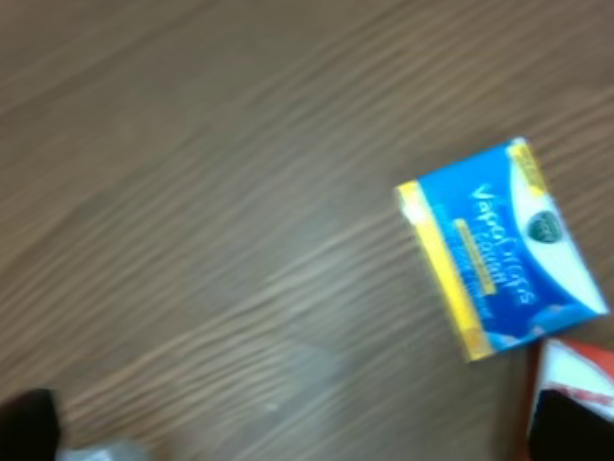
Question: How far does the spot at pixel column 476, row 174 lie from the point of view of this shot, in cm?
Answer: I'd say 33.2 centimetres.

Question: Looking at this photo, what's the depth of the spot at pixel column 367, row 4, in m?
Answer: The depth is 0.388 metres.

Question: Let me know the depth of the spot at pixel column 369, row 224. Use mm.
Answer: It's 362 millimetres away.

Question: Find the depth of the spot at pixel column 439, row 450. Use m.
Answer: That's 0.335 metres.

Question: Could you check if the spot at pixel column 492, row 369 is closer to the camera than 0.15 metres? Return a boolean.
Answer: false

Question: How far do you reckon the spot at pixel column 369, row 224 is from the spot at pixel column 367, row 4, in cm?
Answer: Roughly 16.0 centimetres.

